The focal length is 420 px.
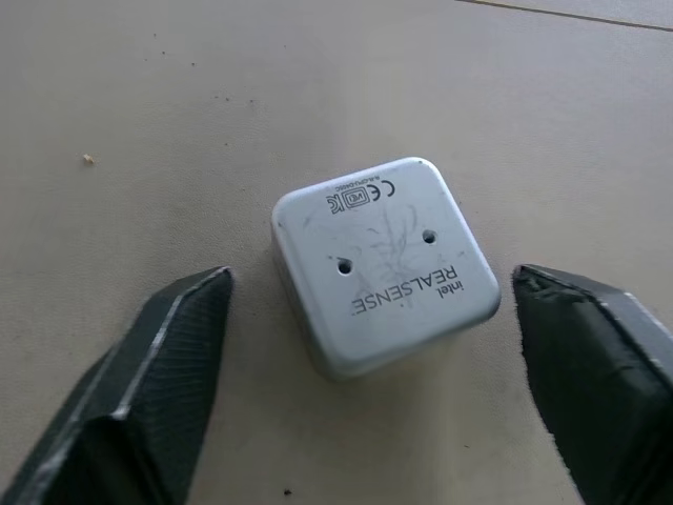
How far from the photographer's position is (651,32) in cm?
17.2

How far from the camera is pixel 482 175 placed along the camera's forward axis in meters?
0.129

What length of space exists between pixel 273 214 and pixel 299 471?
56 mm

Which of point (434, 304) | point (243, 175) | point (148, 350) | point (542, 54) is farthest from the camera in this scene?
point (542, 54)

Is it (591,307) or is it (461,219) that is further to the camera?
(461,219)

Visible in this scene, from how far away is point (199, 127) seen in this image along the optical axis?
0.412ft

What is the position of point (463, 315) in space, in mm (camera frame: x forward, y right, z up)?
(89, 27, -14)

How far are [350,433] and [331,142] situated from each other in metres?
0.082

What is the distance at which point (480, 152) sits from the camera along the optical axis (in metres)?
0.133

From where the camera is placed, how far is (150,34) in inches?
5.45

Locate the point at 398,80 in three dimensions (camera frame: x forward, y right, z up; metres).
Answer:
(0.142, 0.022, 0.056)

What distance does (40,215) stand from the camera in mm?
110

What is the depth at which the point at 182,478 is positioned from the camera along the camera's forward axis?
68 millimetres

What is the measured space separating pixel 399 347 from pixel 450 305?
0.015 m

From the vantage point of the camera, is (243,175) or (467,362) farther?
(243,175)

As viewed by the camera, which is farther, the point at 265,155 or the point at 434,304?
the point at 265,155

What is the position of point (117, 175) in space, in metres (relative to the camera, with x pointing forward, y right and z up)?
(0.117, -0.061, 0.020)

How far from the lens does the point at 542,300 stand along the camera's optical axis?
81 millimetres

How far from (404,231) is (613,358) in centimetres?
4.6

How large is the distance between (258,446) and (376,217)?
2.21 inches

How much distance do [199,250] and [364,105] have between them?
7.0 centimetres

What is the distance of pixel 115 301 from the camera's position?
0.103 m

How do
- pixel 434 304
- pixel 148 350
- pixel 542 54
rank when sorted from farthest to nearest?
pixel 542 54
pixel 434 304
pixel 148 350
